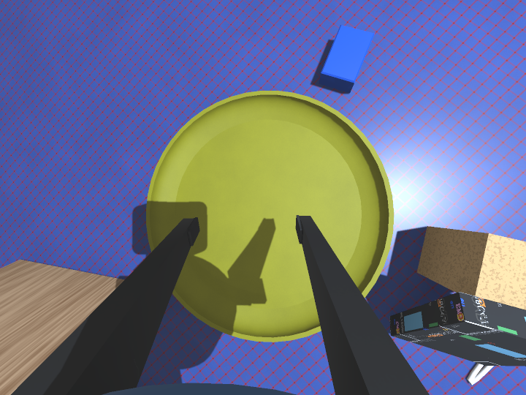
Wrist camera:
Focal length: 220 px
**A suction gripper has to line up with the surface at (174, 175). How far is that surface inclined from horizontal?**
Roughly 29°

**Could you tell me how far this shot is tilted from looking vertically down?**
Roughly 9°

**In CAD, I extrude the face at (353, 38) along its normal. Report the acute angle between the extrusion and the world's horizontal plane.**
Roughly 90°

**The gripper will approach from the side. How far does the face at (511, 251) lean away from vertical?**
Roughly 90°

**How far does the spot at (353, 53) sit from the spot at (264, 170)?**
Roughly 12 centimeters

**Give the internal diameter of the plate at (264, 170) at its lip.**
Roughly 21 centimeters

